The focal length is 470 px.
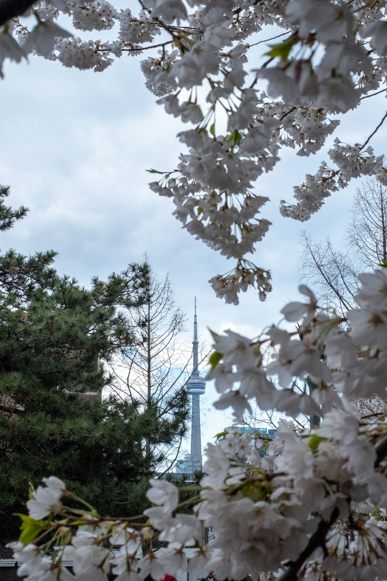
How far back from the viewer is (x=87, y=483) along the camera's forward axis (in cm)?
536

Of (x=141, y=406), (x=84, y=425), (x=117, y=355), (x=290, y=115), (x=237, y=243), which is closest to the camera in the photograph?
(x=237, y=243)

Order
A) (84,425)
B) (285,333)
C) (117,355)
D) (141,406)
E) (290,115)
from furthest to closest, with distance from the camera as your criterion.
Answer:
(117,355)
(141,406)
(84,425)
(290,115)
(285,333)

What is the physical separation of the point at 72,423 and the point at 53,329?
1049 mm

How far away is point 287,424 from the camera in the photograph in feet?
4.44

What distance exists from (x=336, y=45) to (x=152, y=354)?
10.1 metres

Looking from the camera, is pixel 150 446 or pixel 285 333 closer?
pixel 285 333

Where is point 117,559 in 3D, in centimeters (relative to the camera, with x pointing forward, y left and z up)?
(59, 10, -34)

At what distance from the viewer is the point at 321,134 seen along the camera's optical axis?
2.15 meters

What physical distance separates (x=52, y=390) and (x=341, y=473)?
232 inches

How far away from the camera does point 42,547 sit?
57 centimetres

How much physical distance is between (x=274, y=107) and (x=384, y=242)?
4.55 m

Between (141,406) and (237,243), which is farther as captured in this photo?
(141,406)

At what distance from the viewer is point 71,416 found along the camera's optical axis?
18.9 feet

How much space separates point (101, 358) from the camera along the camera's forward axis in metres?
6.32

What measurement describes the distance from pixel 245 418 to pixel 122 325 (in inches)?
98.3

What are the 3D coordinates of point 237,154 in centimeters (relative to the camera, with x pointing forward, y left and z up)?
(86, -8, 25)

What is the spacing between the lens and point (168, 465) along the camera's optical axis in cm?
856

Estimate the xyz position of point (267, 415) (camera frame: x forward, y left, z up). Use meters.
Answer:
(7.54, -1.18, -2.00)

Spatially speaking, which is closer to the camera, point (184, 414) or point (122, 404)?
point (122, 404)

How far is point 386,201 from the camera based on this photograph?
6660 millimetres

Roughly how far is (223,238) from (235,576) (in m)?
0.67

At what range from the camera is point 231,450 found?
1213 millimetres
